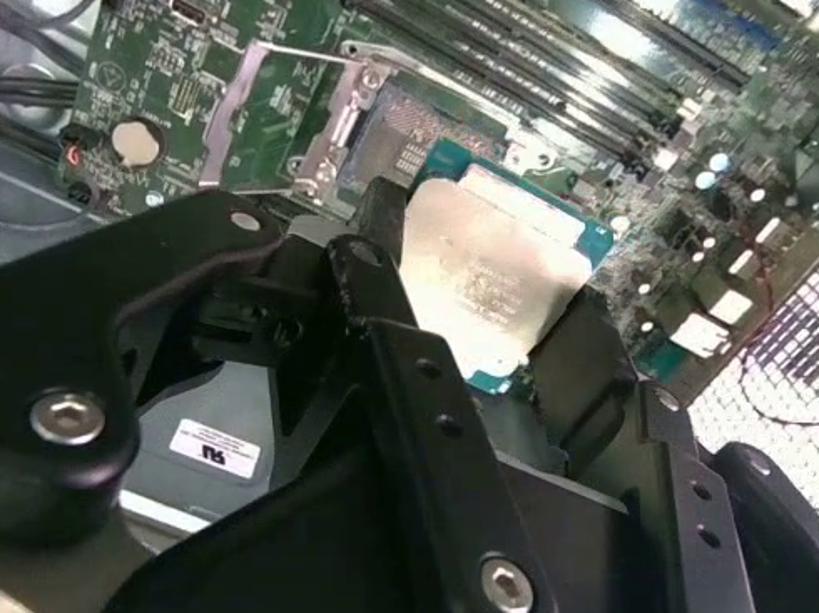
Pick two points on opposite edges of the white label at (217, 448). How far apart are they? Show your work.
Real span ≈ 2.9 cm
Edge pixels: (176, 433), (254, 463)
Span in pixels = √((254 - 176)² + (463 - 433)²) = 84 px
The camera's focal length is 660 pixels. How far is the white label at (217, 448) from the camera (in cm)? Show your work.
Distance = focal length × real span / span in pixels = 660 × 2.9 / 84 = 22.8 cm
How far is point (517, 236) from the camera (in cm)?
13.9
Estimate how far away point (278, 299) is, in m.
0.102
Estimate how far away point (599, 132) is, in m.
0.286
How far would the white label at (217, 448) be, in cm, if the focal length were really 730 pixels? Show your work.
Distance = focal length × real span / span in pixels = 730 × 2.9 / 84 = 25.2 cm
